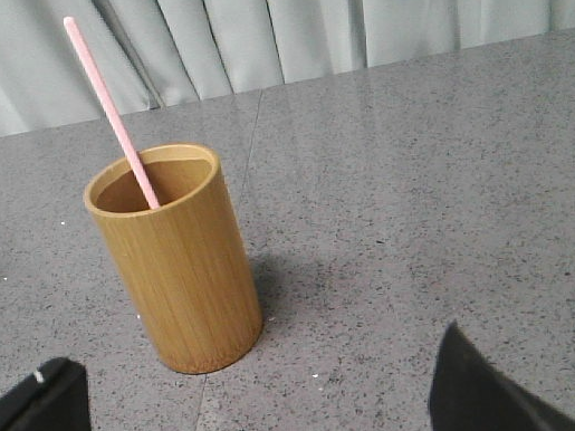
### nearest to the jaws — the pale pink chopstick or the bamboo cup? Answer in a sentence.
From the fingertips, the nearer of the pale pink chopstick and the bamboo cup is the bamboo cup.

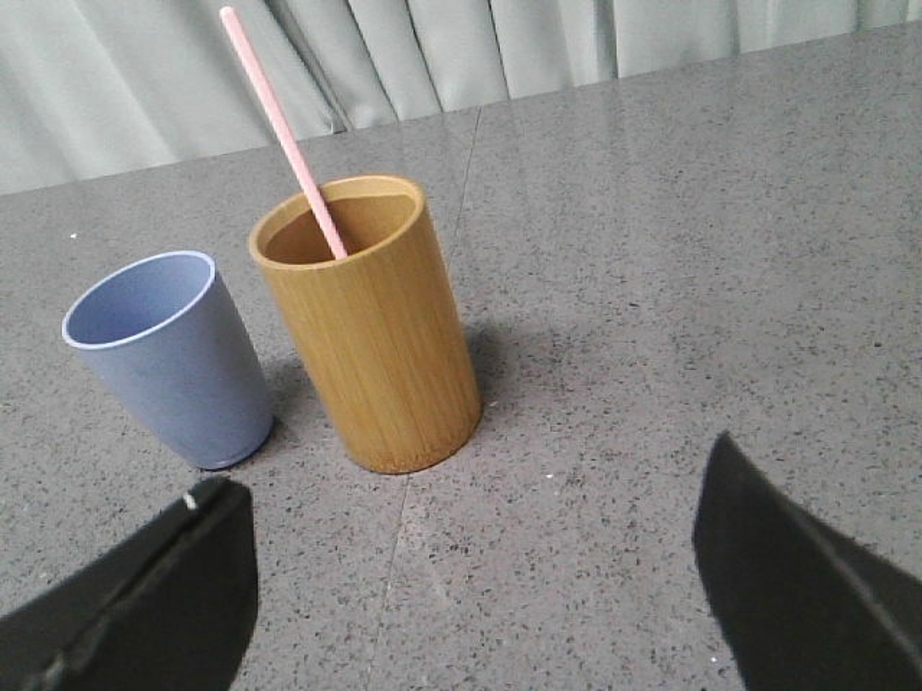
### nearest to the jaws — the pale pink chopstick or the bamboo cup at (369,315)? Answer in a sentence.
From the fingertips, the nearer of the pale pink chopstick and the bamboo cup at (369,315) is the bamboo cup.

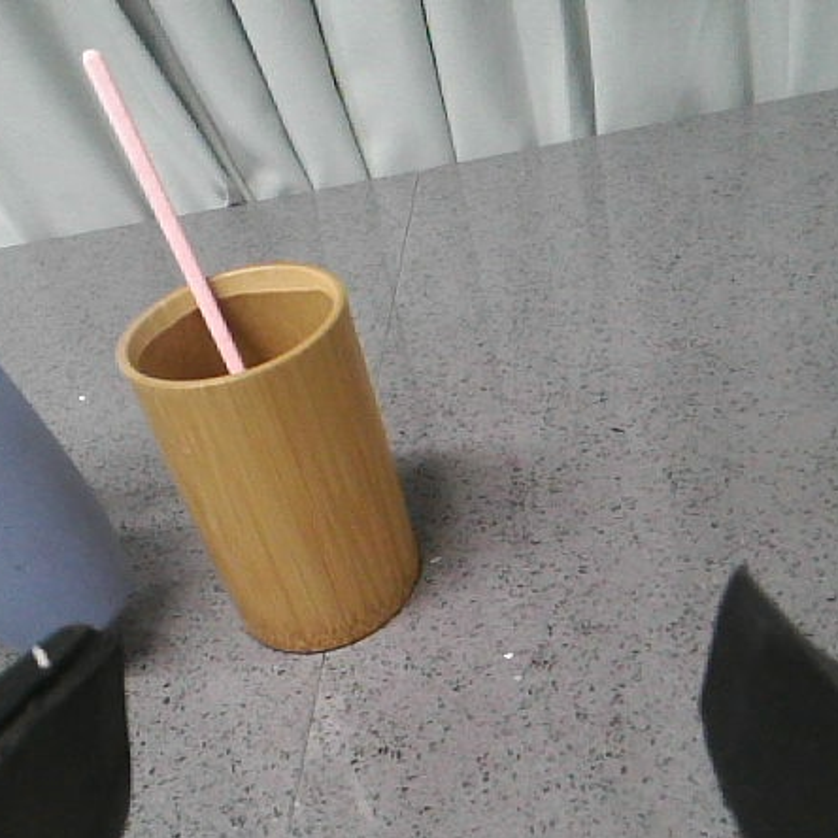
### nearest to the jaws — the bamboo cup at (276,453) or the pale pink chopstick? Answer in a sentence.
From the fingertips, the nearer of the bamboo cup at (276,453) and the pale pink chopstick is the bamboo cup.

